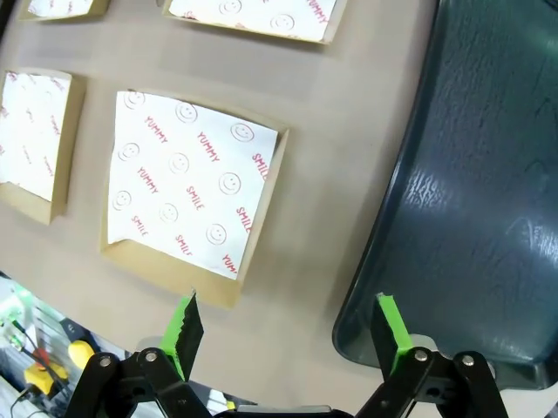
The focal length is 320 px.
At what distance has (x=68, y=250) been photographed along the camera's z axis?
28.5 centimetres

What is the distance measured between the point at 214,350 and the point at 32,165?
0.280 meters

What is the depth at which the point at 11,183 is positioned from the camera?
280mm

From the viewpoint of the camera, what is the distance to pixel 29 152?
0.882 feet

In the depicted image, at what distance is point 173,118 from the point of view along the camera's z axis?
226 millimetres

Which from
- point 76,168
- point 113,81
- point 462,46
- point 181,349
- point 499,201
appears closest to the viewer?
point 181,349

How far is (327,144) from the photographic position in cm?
22.9

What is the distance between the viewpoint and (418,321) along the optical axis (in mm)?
241

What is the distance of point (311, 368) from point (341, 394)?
1.78 inches

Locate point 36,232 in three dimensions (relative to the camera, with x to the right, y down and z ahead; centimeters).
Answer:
(-28.2, 1.8, 28.9)

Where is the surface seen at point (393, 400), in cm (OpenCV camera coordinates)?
(3.1, 5.1, 7.4)

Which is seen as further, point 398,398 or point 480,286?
point 480,286

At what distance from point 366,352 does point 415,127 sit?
180 millimetres

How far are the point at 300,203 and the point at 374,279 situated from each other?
84 mm

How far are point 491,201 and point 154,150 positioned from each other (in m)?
0.274

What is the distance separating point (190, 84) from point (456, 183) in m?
0.222

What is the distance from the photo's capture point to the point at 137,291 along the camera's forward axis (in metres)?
0.281

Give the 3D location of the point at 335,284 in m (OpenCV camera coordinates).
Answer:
(0.045, 0.055, 0.252)

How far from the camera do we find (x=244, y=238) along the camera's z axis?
0.833 feet

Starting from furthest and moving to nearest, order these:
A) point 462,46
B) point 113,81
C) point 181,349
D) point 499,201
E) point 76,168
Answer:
point 76,168, point 113,81, point 499,201, point 462,46, point 181,349

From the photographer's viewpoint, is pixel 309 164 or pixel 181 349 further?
pixel 309 164

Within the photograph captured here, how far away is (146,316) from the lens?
0.940 ft

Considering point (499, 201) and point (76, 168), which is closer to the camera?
point (499, 201)
